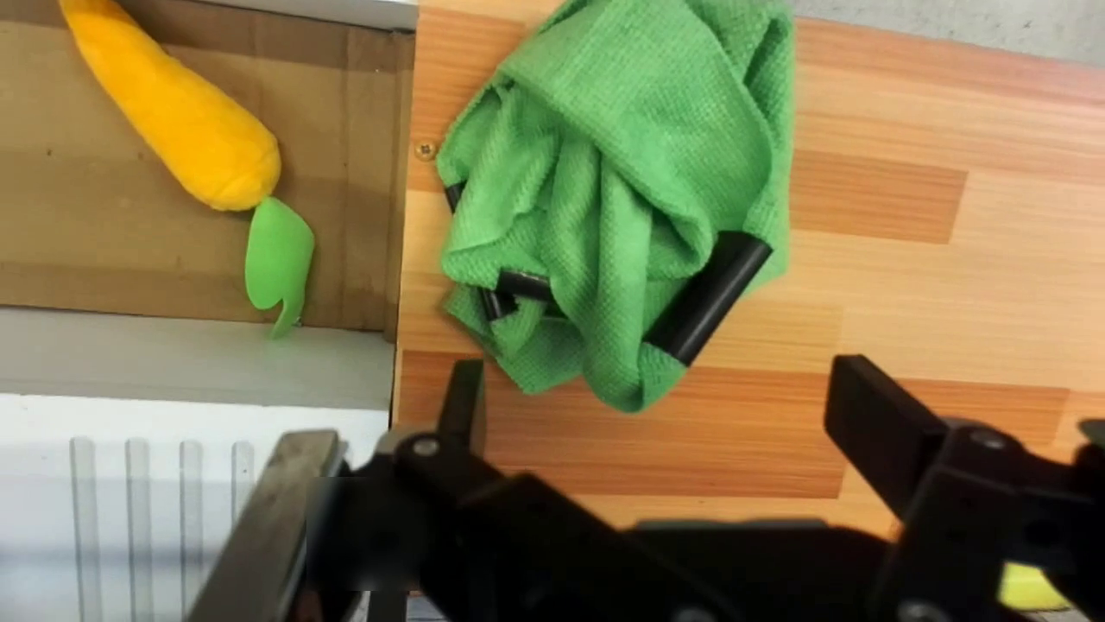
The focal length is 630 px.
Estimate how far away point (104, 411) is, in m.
0.235
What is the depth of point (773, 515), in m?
0.289
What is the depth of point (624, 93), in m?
0.202
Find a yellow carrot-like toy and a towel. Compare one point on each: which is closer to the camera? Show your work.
Yellow carrot-like toy: pixel (195, 139), depth ≈ 26.6 cm
Towel: pixel (622, 130), depth ≈ 20.2 cm
Comparison: 20.2 < 26.6
Closer to the camera: towel
